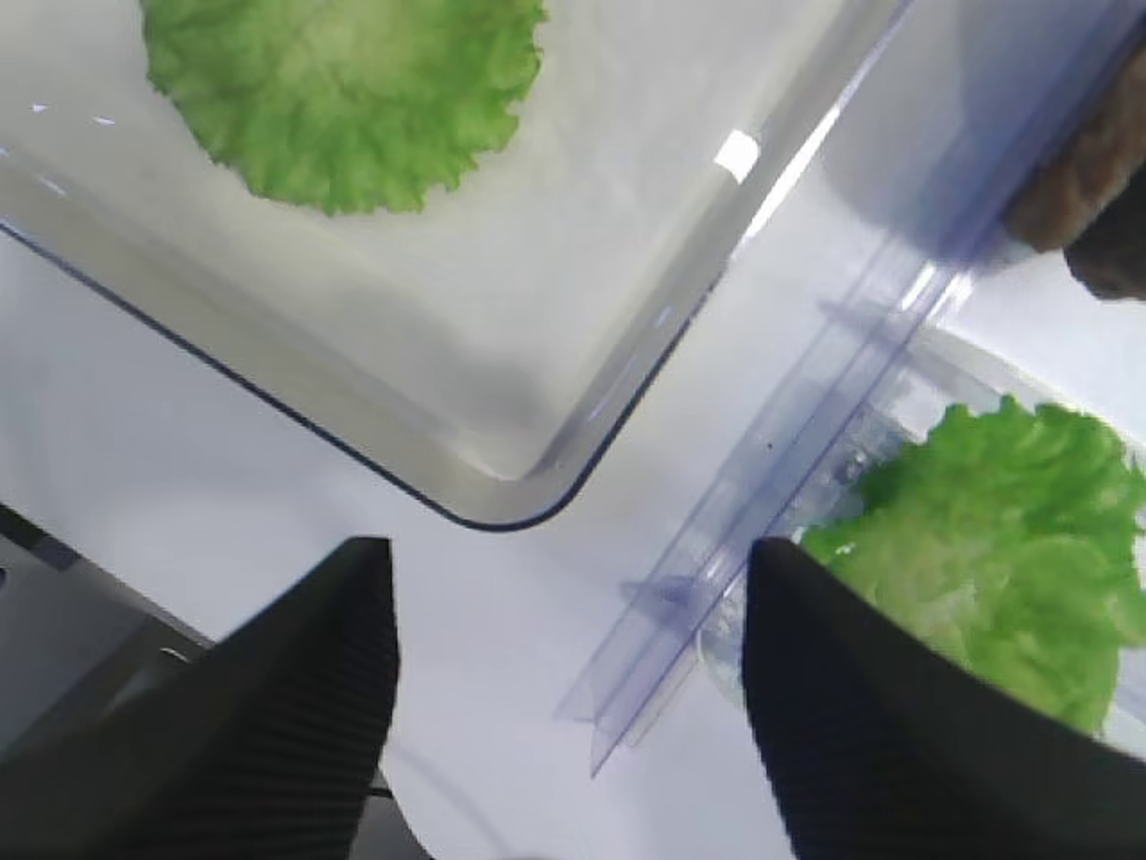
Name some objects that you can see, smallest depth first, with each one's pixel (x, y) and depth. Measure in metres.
brown food piece: [1103, 156]; 0.173 m
green lettuce leaf: [1003, 540]; 0.197 m
green lettuce leaf: [332, 106]; 0.250 m
clear plastic strip: [964, 196]; 0.255 m
clear plate: [939, 369]; 0.262 m
white tray: [480, 348]; 0.275 m

